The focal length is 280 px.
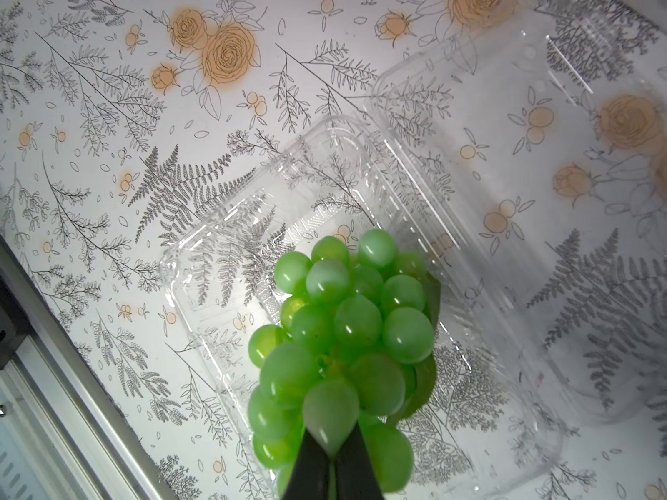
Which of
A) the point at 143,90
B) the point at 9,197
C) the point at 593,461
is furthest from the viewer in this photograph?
the point at 9,197

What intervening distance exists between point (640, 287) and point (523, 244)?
0.198 feet

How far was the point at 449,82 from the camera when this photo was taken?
17.5 cm

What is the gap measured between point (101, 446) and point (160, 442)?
5.9 centimetres

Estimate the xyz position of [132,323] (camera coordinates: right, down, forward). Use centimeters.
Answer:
(-15.8, 5.4, 21.6)

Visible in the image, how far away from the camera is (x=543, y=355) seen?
0.533ft

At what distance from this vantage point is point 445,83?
6.92 inches

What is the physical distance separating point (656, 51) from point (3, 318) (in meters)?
0.486

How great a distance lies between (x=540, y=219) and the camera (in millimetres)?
164

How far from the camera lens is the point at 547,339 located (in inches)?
6.39

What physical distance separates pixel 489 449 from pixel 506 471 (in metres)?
0.014

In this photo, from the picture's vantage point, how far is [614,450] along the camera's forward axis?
15.5 cm

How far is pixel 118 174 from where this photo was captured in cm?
22.1

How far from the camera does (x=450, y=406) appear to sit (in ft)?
0.561

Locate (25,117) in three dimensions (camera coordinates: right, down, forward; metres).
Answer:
(-0.272, -0.109, 0.241)

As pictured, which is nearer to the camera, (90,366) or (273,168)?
(273,168)

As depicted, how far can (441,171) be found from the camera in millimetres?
175

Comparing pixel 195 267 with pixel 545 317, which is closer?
pixel 545 317

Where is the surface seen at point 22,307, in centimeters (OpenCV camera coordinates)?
(-27.4, 4.7, 23.9)

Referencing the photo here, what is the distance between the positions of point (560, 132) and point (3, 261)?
1.446 ft

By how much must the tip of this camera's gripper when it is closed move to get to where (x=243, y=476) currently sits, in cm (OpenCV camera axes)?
(-6.2, 9.9, 10.1)

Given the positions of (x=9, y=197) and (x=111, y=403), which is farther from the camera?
(x=9, y=197)

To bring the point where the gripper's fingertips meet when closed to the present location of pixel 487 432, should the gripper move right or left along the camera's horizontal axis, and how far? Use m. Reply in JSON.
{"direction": "right", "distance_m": 0.092}

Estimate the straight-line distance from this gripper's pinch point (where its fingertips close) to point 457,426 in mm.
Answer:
118

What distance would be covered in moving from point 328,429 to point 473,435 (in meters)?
0.147

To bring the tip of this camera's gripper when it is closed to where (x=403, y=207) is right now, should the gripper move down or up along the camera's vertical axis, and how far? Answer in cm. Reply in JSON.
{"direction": "up", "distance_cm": 7.6}

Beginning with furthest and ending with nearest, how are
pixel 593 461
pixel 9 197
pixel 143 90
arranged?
pixel 9 197, pixel 143 90, pixel 593 461
